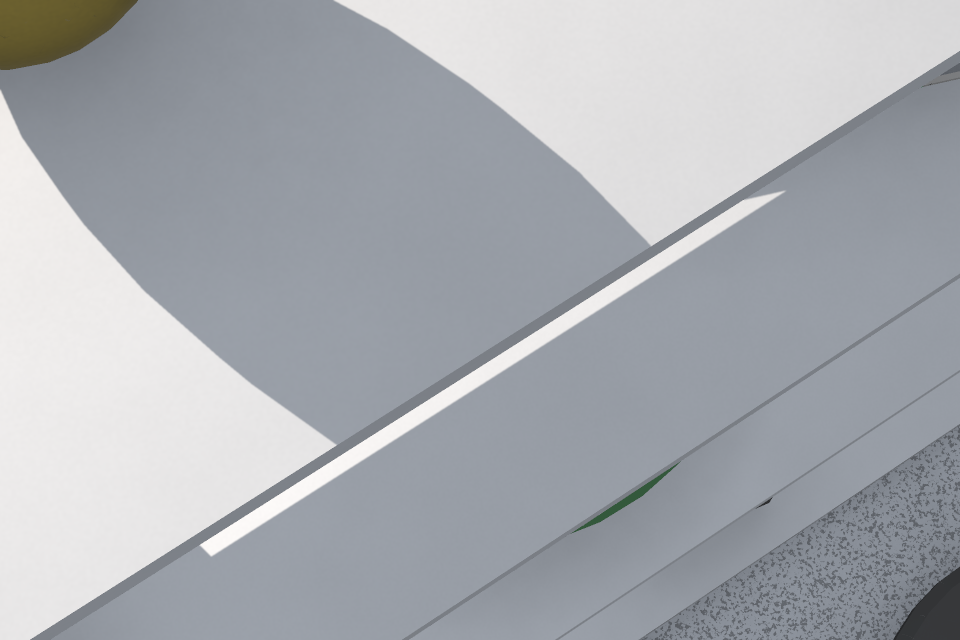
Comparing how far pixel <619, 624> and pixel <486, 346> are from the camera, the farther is pixel <619, 624>.
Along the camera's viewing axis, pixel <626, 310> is 44.9 centimetres out.
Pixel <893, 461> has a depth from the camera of 80.4 centimetres.
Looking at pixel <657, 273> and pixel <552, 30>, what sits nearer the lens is pixel <552, 30>.
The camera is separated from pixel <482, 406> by 44.3 centimetres.
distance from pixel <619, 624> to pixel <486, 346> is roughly 54.0 centimetres
